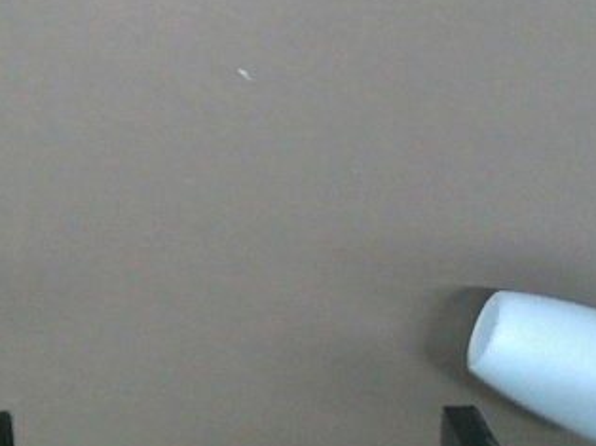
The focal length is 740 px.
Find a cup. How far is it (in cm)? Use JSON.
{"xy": [579, 372], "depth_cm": 40.6}
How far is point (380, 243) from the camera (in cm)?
47.1
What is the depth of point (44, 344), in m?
0.504
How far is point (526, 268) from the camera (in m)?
0.467
